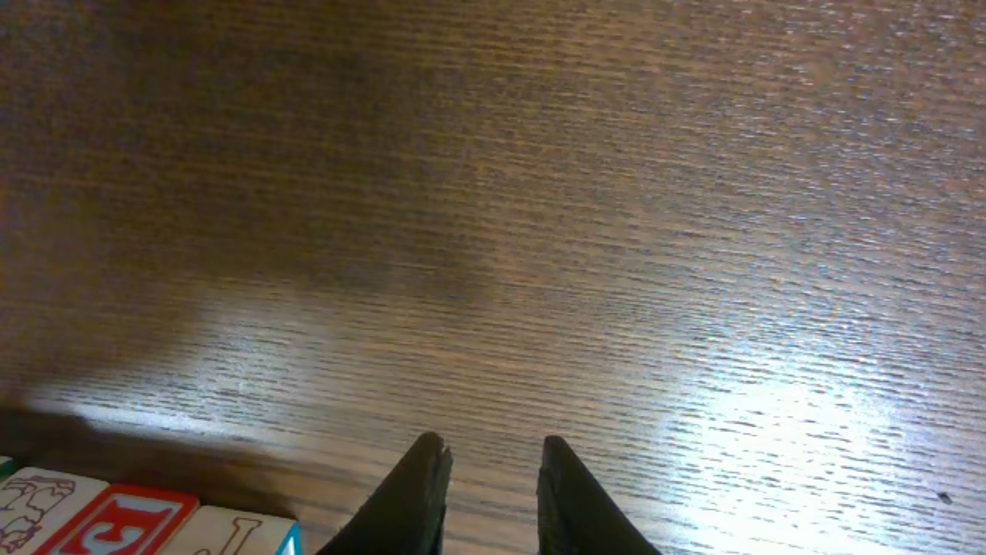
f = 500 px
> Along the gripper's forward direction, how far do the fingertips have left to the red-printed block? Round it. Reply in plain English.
1 inch ahead.
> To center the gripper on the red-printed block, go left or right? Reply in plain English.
From what I can see, left.
